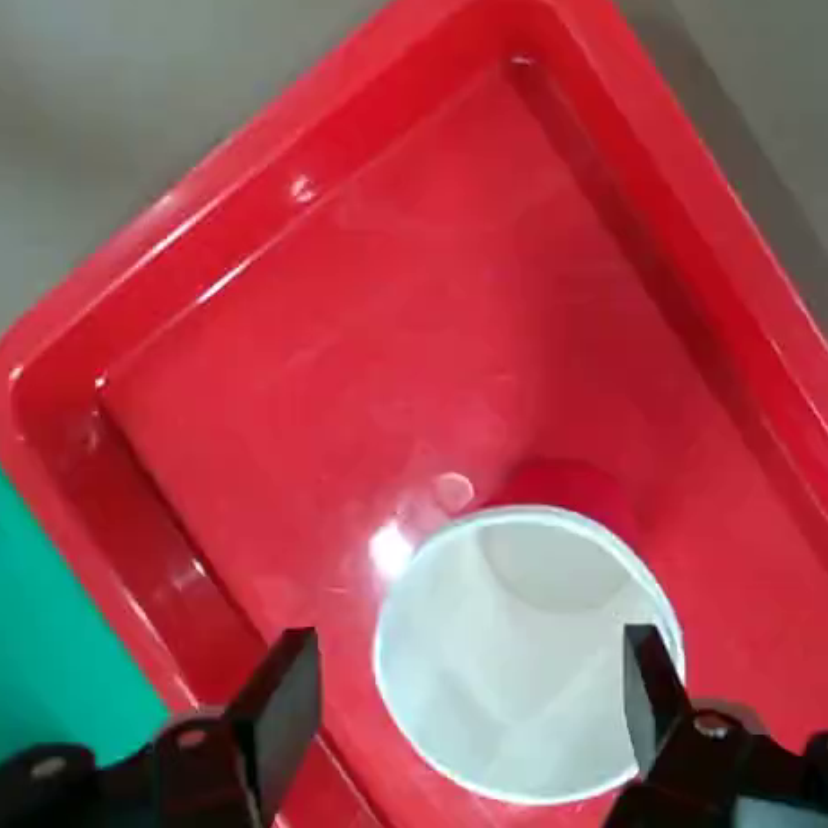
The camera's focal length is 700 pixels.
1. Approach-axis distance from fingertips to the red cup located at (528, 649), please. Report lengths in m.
Approx. 0.062 m.
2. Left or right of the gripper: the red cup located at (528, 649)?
Right.
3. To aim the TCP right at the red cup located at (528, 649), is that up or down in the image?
Down.
